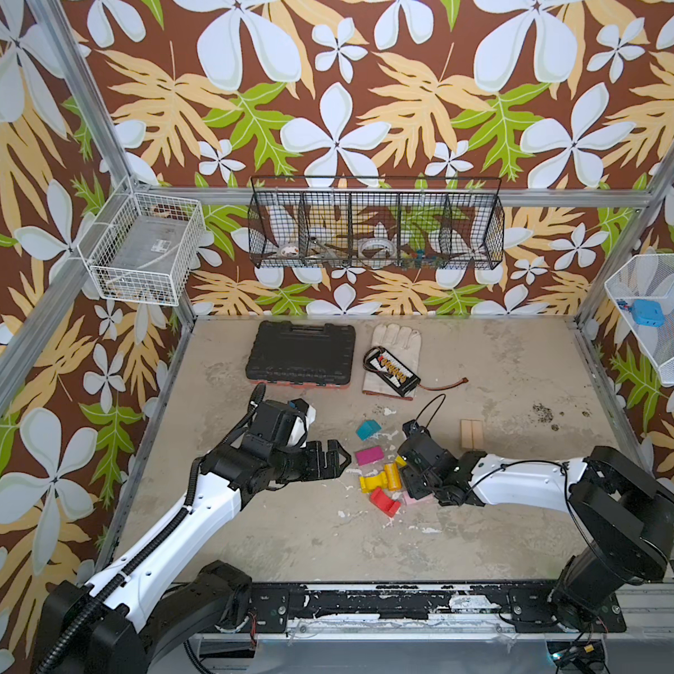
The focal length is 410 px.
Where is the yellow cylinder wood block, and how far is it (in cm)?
(366, 483), 89.0 cm
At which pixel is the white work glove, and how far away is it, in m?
(404, 344), 1.151 m
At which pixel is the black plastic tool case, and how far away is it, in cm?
(287, 353), 109.1 cm
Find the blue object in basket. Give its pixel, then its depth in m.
(649, 312), 0.874 m
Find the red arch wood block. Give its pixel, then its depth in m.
(378, 497), 0.873 m
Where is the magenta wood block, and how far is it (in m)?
(374, 454), 0.953 m
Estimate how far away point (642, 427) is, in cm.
100.5
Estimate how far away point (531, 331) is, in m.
1.207
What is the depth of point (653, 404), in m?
0.966
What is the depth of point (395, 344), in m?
1.152
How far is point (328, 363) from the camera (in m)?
1.064
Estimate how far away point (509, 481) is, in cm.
57.8
